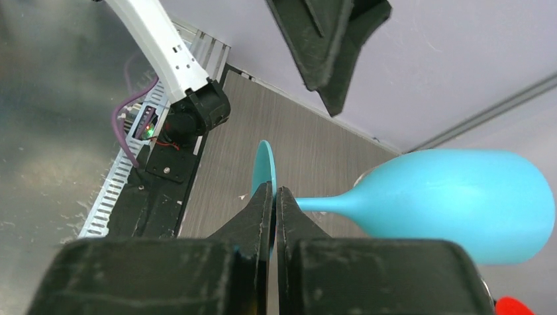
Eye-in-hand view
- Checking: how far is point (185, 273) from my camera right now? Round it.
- 0.03m.
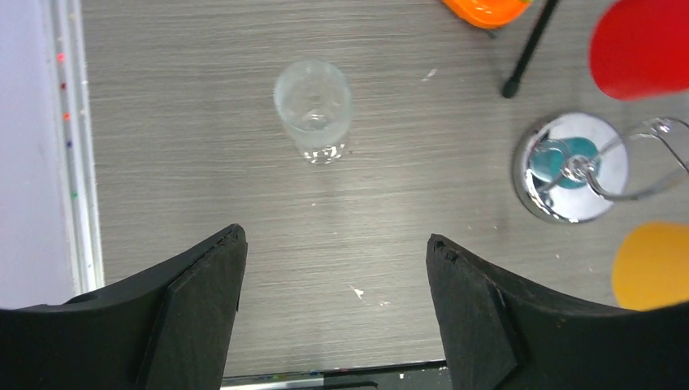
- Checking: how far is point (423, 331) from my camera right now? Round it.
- 0.46m.
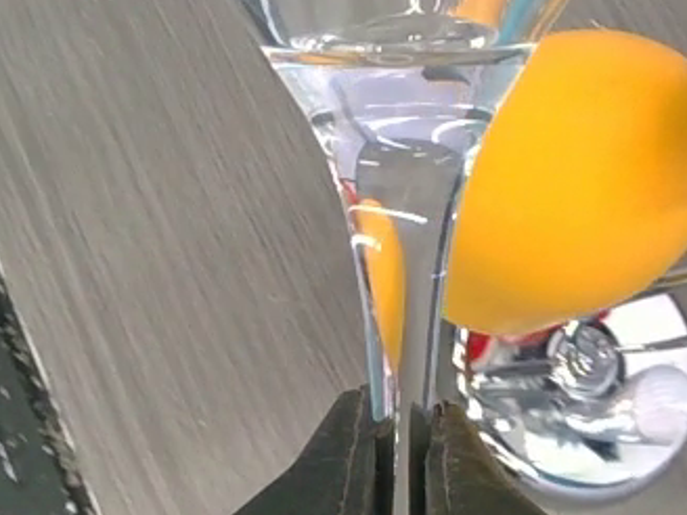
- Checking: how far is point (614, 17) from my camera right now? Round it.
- 0.56m.
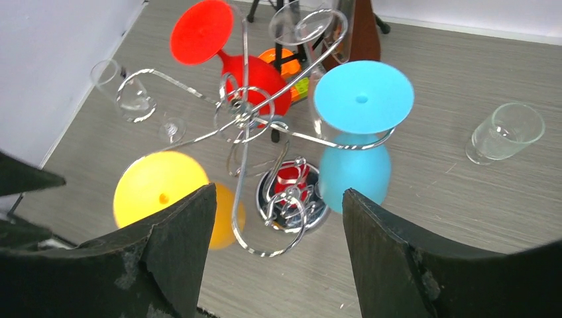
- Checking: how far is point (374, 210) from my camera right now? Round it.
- 0.11m.
